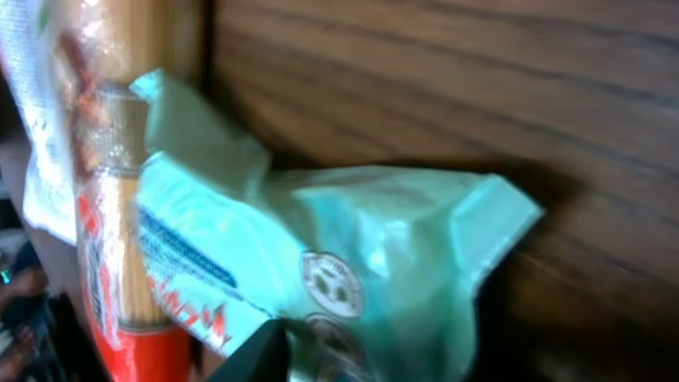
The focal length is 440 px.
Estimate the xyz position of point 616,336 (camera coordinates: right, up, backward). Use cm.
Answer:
(4.5, -2.4, -6.9)

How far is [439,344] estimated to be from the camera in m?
0.08

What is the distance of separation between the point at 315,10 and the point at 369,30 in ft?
0.06

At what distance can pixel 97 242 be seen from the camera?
0.571 feet

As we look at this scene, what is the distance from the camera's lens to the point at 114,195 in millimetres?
159

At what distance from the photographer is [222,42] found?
14.1 cm

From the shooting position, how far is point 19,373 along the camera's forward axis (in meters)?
0.43

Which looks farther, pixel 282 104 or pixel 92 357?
pixel 92 357

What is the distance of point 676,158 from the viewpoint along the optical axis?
58mm

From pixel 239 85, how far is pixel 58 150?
4.95 inches

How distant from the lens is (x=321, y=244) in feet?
0.28

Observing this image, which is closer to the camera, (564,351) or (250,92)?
(564,351)

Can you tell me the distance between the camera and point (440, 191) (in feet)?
0.25

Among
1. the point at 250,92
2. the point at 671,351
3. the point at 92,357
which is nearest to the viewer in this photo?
the point at 671,351

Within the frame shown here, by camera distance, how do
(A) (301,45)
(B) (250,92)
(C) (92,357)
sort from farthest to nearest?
(C) (92,357) > (B) (250,92) > (A) (301,45)

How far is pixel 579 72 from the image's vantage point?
65 mm

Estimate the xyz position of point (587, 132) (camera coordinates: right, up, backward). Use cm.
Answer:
(3.9, 0.9, -6.6)

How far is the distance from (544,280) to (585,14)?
4.5 centimetres

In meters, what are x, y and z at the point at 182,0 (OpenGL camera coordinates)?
(-0.047, 0.057, -0.133)

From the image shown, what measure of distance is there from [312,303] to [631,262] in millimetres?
56

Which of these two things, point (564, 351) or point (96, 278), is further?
point (96, 278)

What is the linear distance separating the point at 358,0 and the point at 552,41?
0.04 meters

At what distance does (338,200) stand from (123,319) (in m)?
0.15
